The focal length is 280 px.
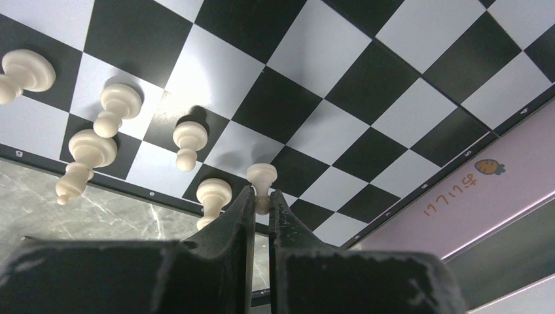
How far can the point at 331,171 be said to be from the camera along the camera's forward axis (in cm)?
16.4

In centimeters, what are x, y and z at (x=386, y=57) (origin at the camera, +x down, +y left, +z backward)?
(-4.3, -4.7, -12.0)

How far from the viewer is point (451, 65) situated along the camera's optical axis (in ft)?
0.412

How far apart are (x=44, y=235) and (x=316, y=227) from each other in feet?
0.652

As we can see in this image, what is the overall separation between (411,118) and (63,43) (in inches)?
6.09

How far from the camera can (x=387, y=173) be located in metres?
0.170

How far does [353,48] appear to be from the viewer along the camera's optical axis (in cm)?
11.6

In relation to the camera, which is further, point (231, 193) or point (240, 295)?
point (231, 193)

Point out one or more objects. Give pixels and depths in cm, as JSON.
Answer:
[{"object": "cream pawn", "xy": [262, 176], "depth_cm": 14.3}]

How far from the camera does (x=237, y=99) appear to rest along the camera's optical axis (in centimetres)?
12.7

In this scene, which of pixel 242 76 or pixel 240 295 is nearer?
pixel 240 295

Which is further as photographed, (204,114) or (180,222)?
(180,222)

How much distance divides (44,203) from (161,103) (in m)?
0.129

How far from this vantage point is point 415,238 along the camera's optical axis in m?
0.197

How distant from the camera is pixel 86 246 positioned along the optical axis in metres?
0.034

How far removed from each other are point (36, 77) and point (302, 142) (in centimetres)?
11.5

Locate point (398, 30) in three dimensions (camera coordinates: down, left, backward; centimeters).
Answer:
(-5.2, -4.9, -11.3)

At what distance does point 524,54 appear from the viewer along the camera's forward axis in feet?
0.412
